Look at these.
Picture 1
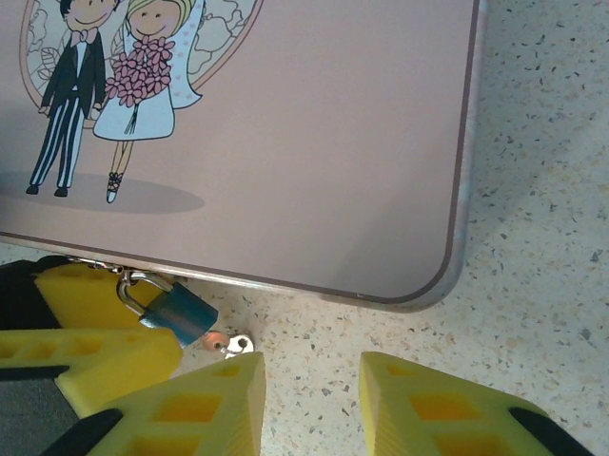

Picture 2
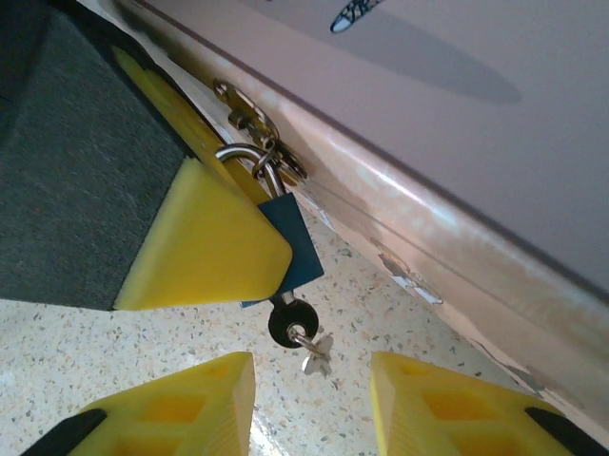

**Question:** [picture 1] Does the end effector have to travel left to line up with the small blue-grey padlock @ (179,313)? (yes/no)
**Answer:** Yes.

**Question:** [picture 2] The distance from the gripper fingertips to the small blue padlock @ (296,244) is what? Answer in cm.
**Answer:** 3 cm.

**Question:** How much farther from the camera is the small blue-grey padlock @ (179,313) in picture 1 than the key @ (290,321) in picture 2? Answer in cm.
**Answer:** 6 cm.

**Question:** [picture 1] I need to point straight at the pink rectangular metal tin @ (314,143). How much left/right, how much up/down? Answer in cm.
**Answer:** Right by 0 cm, up by 4 cm.

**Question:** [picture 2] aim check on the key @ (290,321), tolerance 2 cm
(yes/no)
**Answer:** Yes.

